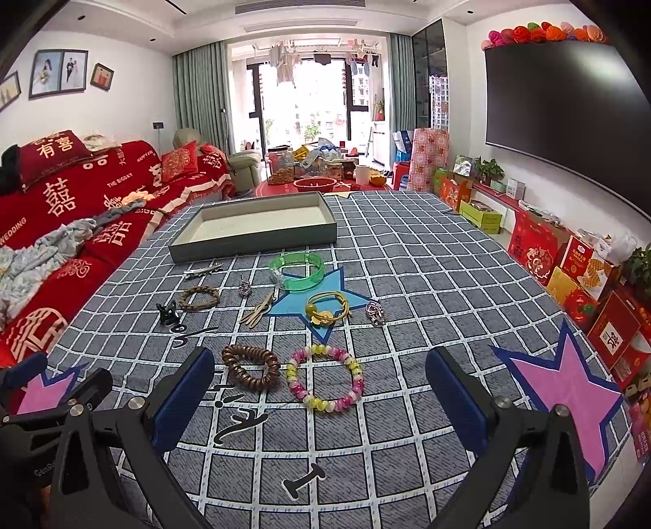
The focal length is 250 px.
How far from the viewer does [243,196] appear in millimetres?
2669

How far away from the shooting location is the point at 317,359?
0.726 feet

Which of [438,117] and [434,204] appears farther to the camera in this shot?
[438,117]

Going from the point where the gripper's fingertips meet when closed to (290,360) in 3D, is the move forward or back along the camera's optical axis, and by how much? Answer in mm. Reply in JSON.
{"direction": "forward", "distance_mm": 84}

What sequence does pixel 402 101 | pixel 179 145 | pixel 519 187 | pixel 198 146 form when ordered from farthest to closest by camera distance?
pixel 402 101 → pixel 198 146 → pixel 179 145 → pixel 519 187

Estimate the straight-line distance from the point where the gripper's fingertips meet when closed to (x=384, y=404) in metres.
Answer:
0.10

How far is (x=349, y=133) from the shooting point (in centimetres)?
421.9

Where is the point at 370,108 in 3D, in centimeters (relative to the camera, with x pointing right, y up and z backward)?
(98.9, 327.1, -394.7)

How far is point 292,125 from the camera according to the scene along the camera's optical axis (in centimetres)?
408.5

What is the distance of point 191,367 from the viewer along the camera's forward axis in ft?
0.27

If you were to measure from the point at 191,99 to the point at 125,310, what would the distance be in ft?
12.06

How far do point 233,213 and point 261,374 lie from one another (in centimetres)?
44.5

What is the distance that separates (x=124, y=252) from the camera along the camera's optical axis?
2.833 feet

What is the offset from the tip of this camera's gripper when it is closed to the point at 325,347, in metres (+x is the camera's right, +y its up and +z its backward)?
(0.005, -0.027, -0.096)

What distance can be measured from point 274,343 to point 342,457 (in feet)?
0.42

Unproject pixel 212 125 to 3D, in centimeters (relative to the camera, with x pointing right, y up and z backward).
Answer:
(-146.5, 212.0, -278.0)

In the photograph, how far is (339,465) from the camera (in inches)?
5.41

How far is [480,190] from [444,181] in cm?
43.9

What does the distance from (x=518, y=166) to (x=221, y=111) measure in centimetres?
356.3

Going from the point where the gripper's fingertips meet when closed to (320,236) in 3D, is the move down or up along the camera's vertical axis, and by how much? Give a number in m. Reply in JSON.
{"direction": "up", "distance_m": 0.103}

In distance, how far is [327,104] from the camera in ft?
12.73

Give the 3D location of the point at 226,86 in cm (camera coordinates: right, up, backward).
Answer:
(-124.9, 261.1, -249.6)

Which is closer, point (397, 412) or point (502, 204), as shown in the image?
point (397, 412)

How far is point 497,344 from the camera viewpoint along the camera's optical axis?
20.9cm

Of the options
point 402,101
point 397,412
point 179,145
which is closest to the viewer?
point 397,412

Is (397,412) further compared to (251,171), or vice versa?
(251,171)

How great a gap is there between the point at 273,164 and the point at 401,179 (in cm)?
182.3
